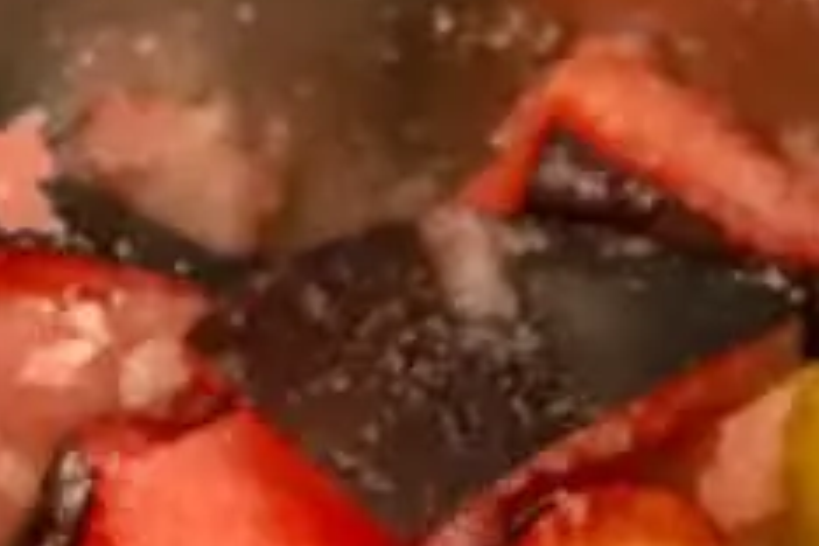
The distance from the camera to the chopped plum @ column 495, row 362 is four hundred seven millimetres.
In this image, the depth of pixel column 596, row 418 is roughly four hundred eight millimetres.
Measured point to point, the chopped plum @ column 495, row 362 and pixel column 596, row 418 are nine millimetres apart.
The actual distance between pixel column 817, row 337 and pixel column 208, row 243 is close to fifty-one millimetres.
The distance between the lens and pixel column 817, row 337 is four hundred twenty-five millimetres.
